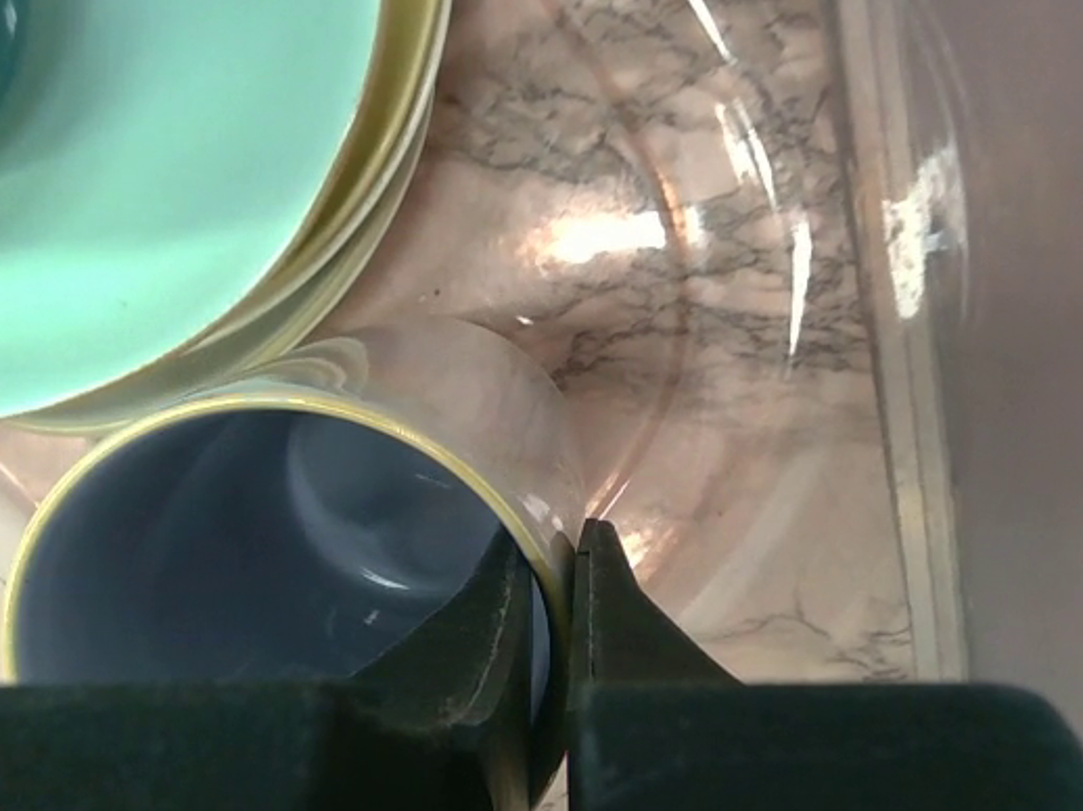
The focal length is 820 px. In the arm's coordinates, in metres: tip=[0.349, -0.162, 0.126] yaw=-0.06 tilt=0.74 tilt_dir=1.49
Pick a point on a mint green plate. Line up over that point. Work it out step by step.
Mint green plate: pixel (159, 155)
Spot straight below the gripper: (570, 448)
Offset right in the picture ≈ -0.087 m
Offset up in the picture ≈ 0.076 m
Picture right, in the arm's axes = (cos(yaw), sin(yaw)) = (cos(-0.06), sin(-0.06)) = (0.998, -0.060)
Picture up, in the arm's axes = (-sin(yaw), cos(yaw)) = (0.060, 0.998)
Move = offset right × picture right + offset up × picture up = -0.087 × (0.998, -0.060) + 0.076 × (0.060, 0.998) = (-0.082, 0.081) m
New position = tip + move = (0.349, -0.162) + (-0.082, 0.081) = (0.267, -0.081) m
Distance to move = √((-0.082)² + 0.081²) = 0.115 m
Lined up before the move (within 0.02 m)? 0.115 ≥ 0.02, so no
